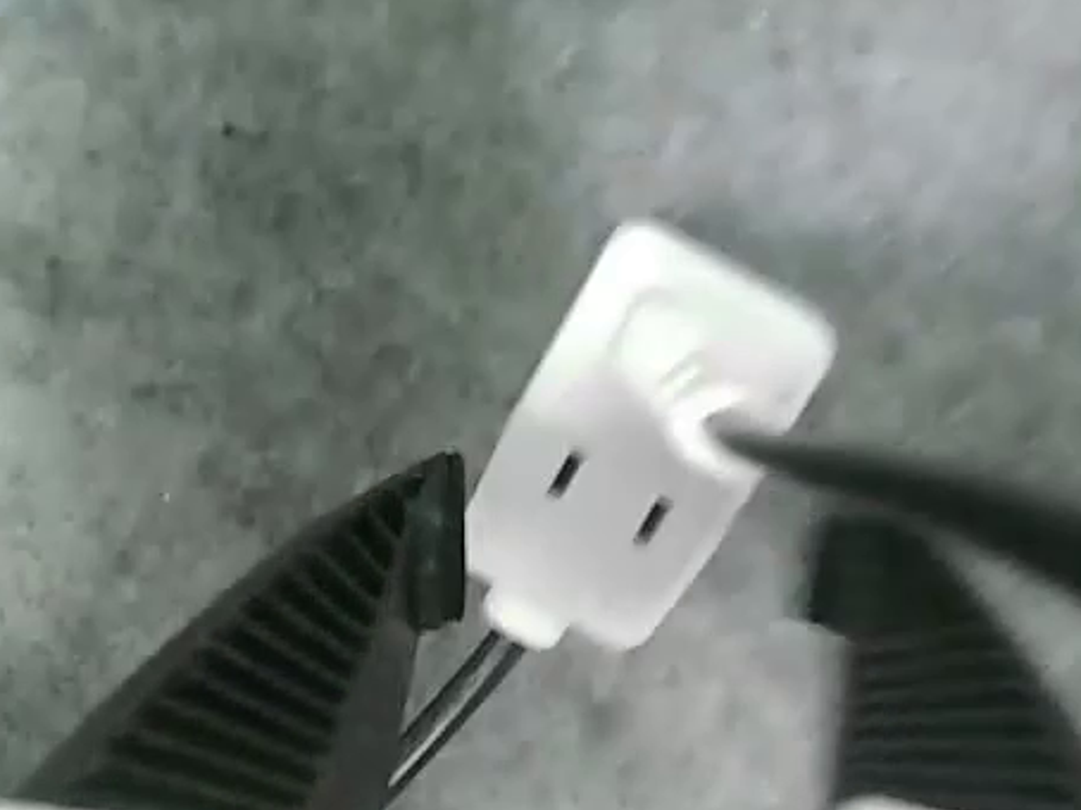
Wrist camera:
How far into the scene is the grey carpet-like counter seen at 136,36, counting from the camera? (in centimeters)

Roughly 15 centimeters from the viewpoint.

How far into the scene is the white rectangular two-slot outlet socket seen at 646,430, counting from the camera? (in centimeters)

Roughly 14 centimeters from the viewpoint.

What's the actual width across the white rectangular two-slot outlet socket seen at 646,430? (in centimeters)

About 3 centimeters, judging by the image.

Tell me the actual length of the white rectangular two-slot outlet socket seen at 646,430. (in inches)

It measures roughly 2 inches.

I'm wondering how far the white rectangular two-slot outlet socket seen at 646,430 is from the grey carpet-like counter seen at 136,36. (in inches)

Roughly 3 inches in a straight line.

